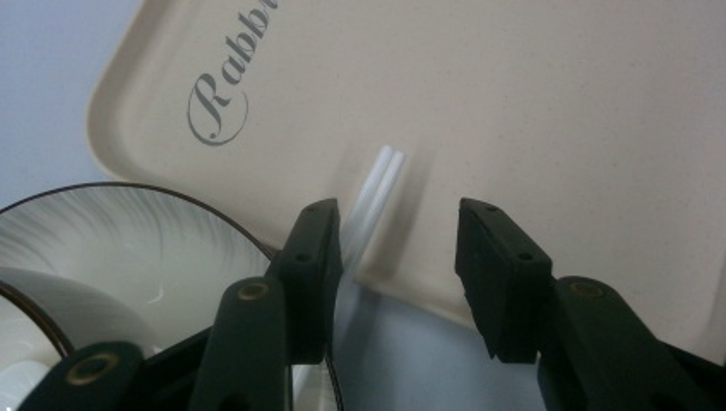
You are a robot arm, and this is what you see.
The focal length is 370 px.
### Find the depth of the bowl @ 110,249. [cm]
14.8cm

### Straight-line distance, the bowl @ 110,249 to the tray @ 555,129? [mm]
185mm

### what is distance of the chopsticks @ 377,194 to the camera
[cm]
14.5cm

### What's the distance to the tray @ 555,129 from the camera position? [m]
0.148m

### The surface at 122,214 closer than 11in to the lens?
Yes

